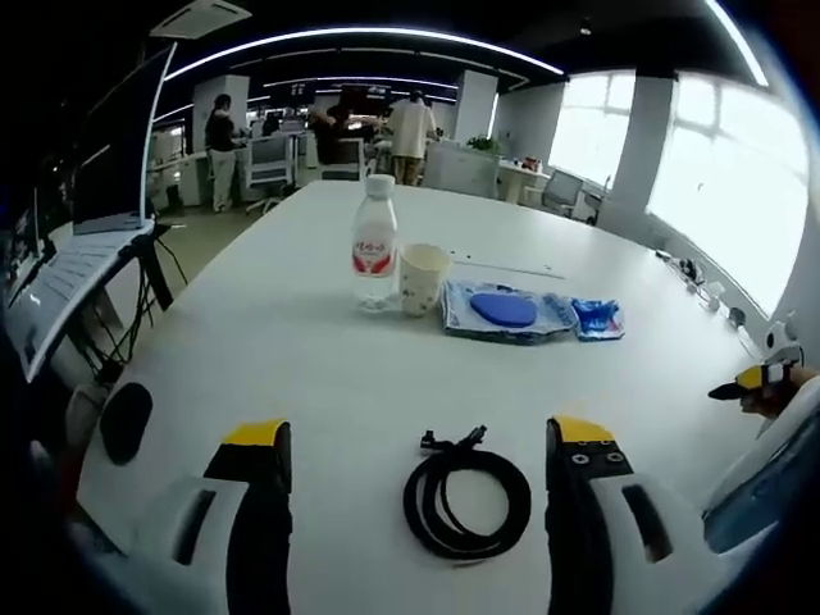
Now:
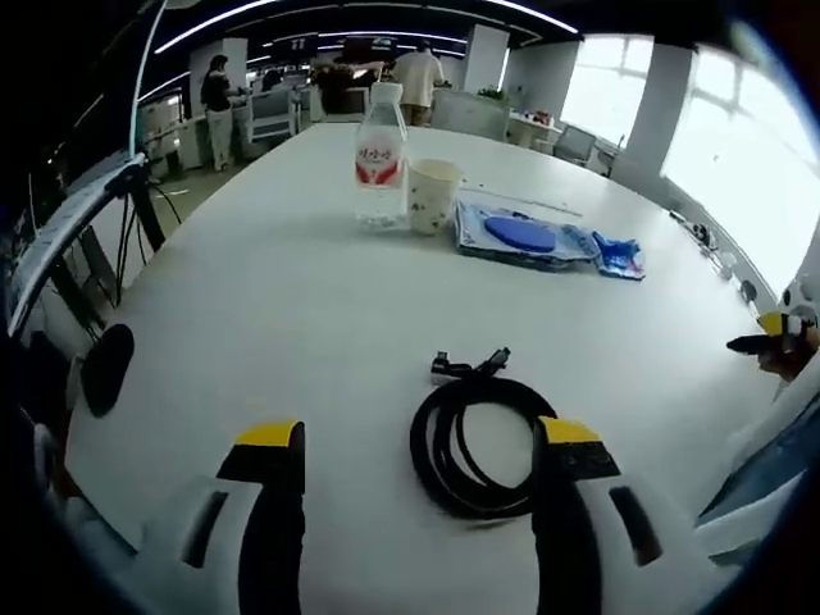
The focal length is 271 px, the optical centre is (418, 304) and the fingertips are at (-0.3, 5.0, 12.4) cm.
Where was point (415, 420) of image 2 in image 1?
[407, 485]
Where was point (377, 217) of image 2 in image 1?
[372, 299]
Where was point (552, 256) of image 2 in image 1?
[532, 332]
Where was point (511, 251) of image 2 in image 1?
[493, 330]
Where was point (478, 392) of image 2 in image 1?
[459, 461]
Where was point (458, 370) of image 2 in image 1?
[441, 446]
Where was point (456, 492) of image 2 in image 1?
[442, 540]
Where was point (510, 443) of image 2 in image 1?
[487, 503]
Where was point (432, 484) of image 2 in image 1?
[421, 536]
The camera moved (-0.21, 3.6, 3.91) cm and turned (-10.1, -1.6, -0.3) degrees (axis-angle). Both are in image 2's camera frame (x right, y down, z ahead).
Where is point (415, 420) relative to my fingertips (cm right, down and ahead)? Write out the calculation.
Same point in image 1: (407, 485)
Lens distortion: too large to triangulate
Depth by eye ≈ 16.1 cm
Right of the camera ≈ -0.2 cm
Down from the camera ≈ 7.3 cm
Offset = (right, down, depth) - fingertips = (-0.2, 7.3, 16.1) - (-0.3, 5.0, 12.4) = (0.1, 2.3, 3.7) cm
Would closing now pinch that exact spot? no
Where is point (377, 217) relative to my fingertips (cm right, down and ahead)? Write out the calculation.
Same point in image 1: (372, 299)
Lens distortion: too large to triangulate
Depth by eye ≈ 30.3 cm
Right of the camera ≈ -4.9 cm
Down from the camera ≈ -10.3 cm
Offset = (right, down, depth) - fingertips = (-4.9, -10.3, 30.3) - (-0.3, 5.0, 12.4) = (-4.6, -15.3, 17.9) cm
Would closing now pinch that exact spot? no
